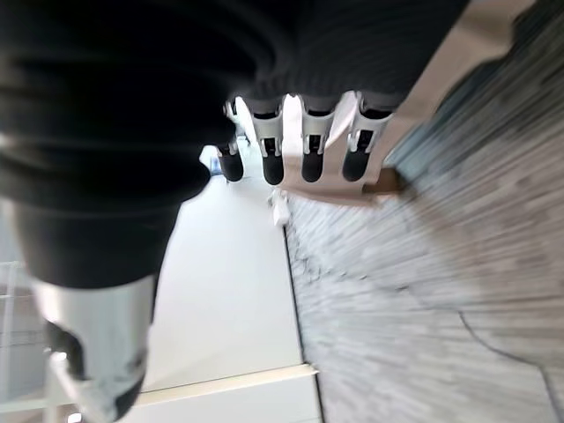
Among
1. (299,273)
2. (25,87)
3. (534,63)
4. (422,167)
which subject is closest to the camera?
(25,87)

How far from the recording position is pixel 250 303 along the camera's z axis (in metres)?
2.228

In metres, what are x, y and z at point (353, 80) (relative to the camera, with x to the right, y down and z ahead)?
(0.026, -0.045, 0.086)

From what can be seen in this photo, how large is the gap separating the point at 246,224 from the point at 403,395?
173.0cm

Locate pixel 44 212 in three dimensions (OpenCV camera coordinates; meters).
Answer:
(-0.048, -0.003, 0.060)

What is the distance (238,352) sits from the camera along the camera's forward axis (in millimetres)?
2057

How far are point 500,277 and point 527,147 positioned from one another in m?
0.318

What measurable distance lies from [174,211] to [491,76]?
91.6cm

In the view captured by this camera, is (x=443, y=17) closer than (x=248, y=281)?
Yes

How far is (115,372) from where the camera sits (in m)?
0.089

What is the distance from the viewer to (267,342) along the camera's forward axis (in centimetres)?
213.7

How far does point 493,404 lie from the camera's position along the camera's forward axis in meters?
0.730

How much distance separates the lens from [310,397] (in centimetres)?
187.7

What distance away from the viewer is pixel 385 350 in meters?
1.172

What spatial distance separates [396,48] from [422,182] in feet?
3.201

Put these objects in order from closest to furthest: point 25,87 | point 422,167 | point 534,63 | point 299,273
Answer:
point 25,87 < point 534,63 < point 422,167 < point 299,273

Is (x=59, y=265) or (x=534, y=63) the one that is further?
(x=534, y=63)

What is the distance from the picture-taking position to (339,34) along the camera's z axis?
0.070 m

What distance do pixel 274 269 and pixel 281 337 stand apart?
55.1 centimetres

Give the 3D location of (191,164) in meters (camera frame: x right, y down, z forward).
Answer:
(-0.020, -0.016, 0.071)

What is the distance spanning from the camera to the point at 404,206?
100.5 cm

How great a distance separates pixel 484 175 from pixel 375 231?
1.609 feet

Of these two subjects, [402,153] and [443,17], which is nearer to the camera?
[443,17]
